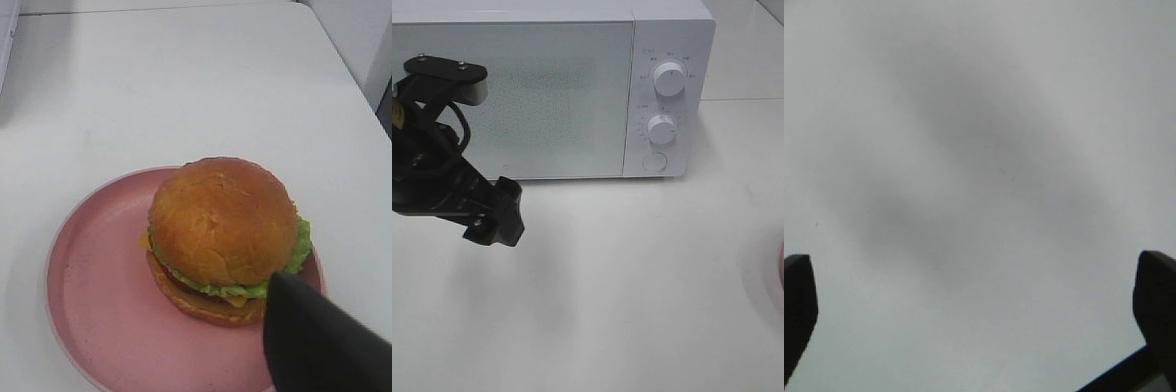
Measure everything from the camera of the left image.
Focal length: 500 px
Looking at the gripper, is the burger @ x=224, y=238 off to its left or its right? right
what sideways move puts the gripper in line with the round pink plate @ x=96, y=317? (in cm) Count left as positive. +2.2
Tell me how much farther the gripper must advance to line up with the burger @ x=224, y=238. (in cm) 16.7
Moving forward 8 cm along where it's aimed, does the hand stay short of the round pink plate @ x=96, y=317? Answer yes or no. Yes
